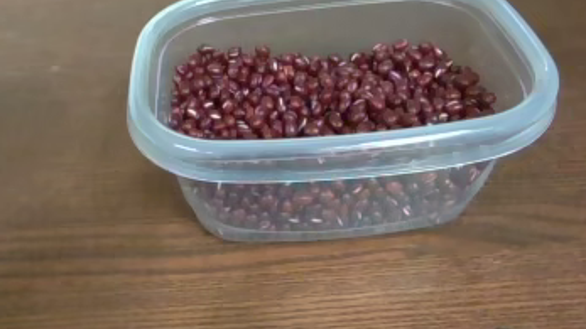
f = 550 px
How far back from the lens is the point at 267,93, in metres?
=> Maybe 0.253 m.
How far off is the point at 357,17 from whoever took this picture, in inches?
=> I'd say 10.7 in.
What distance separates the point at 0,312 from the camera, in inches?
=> Somewhere near 8.7 in.
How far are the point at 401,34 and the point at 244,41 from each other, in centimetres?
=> Around 7.7 cm.
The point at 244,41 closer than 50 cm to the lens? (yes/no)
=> Yes.
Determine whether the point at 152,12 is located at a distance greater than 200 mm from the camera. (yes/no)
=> Yes.
